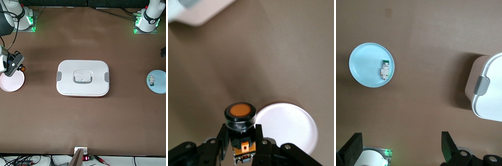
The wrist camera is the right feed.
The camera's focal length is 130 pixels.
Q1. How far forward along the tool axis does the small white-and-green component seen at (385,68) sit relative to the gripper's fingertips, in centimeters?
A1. 38.5 cm from the fingertips.

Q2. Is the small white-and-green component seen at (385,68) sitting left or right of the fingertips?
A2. Left.

